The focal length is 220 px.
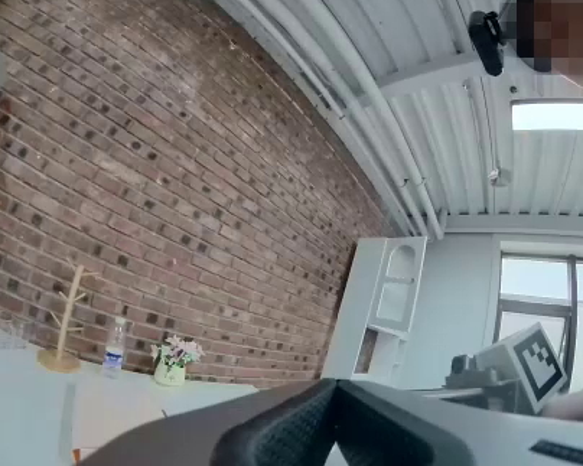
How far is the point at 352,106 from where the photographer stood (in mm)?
1374

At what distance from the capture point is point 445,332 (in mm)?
1711

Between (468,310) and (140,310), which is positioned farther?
(468,310)

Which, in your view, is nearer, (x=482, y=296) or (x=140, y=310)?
(x=140, y=310)

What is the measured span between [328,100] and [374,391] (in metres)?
1.644

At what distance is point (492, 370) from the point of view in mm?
106

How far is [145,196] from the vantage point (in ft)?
2.737

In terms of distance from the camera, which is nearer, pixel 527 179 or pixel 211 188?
pixel 211 188

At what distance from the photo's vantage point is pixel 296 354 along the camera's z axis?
126.2 cm

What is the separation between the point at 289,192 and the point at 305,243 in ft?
1.067

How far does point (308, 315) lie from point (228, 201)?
845 mm

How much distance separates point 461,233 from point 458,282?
653 mm

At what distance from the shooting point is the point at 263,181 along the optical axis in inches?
47.78

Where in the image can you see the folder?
(111,411)

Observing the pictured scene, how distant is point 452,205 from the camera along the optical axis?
2207 millimetres

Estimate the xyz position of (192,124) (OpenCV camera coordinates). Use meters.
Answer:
(-0.460, -0.503, 0.973)

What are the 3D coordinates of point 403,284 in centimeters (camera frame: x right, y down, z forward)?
(70.7, 31.8, 123.3)

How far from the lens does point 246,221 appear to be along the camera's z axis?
112.7 centimetres
